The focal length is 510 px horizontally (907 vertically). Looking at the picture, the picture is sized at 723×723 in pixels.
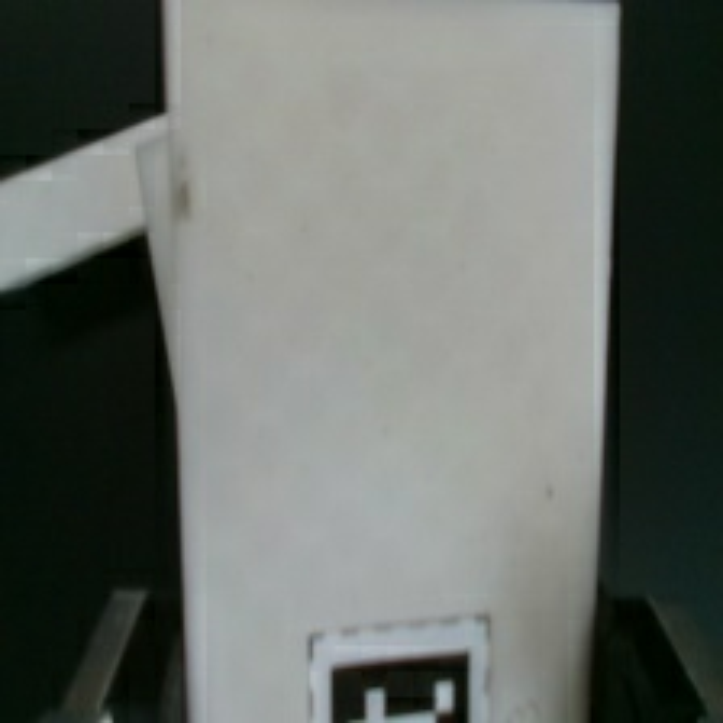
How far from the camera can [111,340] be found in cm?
22.6

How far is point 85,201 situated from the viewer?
0.629 ft

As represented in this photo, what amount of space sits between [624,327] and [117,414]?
0.239m

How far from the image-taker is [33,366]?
0.730 ft

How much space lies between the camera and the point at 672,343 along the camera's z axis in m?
0.254

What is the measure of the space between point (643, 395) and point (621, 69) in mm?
90

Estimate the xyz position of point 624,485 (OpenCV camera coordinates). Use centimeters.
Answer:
(13.0, 3.7, 25.7)

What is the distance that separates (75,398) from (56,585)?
0.050 metres

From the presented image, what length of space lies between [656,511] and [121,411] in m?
0.261

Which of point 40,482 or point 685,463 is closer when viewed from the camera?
point 40,482

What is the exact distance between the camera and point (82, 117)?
0.216 metres

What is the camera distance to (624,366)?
252mm

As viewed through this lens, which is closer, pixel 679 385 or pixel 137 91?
pixel 137 91

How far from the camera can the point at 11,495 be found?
0.226 meters

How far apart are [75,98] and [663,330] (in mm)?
276

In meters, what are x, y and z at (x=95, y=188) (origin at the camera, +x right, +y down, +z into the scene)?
(-0.102, -0.035, 0.192)

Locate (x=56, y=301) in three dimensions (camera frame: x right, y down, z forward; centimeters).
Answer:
(-13.4, -1.3, 22.1)

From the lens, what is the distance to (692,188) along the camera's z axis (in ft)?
0.813

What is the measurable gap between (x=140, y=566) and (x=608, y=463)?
0.227m

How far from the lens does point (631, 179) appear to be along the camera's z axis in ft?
0.801

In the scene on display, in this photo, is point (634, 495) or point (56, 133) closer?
point (56, 133)
